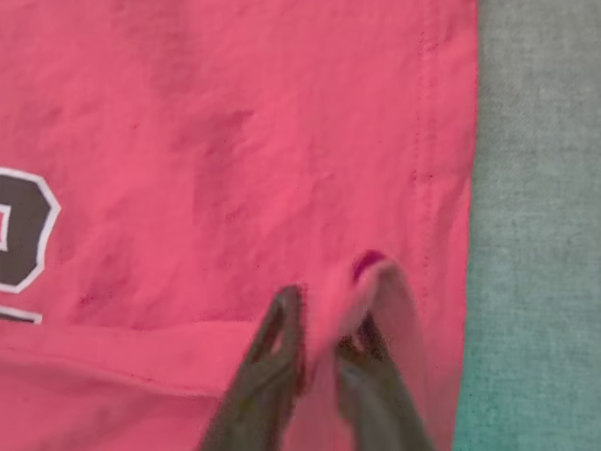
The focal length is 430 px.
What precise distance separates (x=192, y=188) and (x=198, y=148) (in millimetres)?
14

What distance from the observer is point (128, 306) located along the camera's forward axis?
0.14 metres

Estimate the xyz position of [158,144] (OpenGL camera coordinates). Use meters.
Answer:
(-0.048, 0.027, -0.150)

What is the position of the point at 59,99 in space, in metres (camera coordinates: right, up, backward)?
(-0.091, 0.047, -0.168)

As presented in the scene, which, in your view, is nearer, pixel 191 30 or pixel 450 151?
pixel 450 151

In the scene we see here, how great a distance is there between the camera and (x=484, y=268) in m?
0.12

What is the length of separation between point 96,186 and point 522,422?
0.510 ft

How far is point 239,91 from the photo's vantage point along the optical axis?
152mm

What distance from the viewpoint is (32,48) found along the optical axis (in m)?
0.18

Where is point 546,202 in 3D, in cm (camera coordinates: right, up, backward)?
(7.2, 0.7, -12.5)

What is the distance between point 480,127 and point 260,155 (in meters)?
0.07

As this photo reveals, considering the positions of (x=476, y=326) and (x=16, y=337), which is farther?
(x=16, y=337)

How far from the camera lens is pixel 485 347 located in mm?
121

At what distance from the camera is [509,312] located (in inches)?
4.78

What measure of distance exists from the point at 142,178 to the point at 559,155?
13.1cm

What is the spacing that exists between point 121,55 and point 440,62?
11.2cm

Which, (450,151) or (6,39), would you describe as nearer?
(450,151)

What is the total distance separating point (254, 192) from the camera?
14.2 cm

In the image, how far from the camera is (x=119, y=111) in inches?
6.29

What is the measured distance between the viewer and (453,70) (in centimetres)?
13.7

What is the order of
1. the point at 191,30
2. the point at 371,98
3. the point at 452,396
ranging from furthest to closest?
1. the point at 191,30
2. the point at 371,98
3. the point at 452,396

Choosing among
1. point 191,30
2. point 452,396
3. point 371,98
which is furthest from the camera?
point 191,30

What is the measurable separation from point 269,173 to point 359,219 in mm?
33
